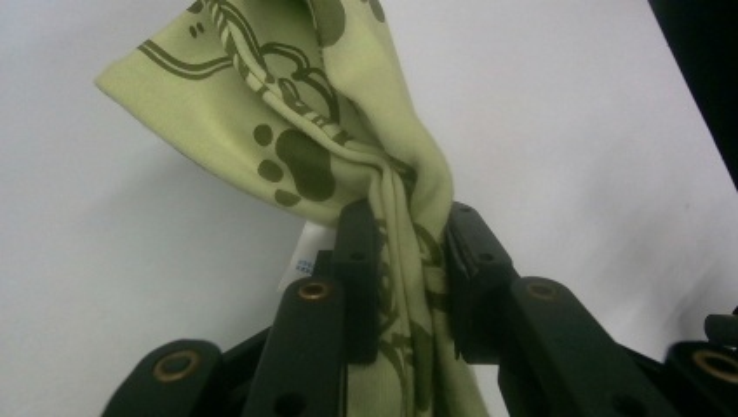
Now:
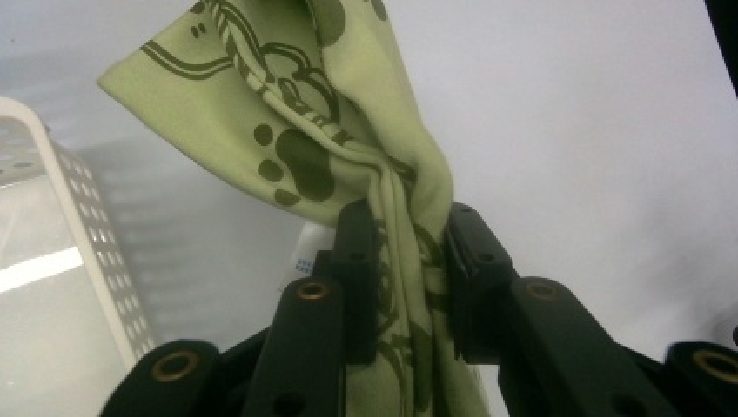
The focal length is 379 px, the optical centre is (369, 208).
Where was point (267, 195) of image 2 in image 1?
moved
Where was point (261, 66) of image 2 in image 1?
moved
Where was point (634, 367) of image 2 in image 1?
on the gripper
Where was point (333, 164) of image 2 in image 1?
moved
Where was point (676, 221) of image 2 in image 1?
[622, 187]
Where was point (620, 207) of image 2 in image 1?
[553, 182]
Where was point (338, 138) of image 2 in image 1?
moved
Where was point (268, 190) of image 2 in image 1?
moved
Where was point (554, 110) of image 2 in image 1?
[444, 62]
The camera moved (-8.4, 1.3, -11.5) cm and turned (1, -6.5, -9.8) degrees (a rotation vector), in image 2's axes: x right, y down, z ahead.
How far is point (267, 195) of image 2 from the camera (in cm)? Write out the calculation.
In image 1: it moved, so can't triangulate
Estimated depth ≈ 10.4 cm
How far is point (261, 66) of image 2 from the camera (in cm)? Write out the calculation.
In image 1: it moved, so can't triangulate
Estimated depth ≈ 9.7 cm
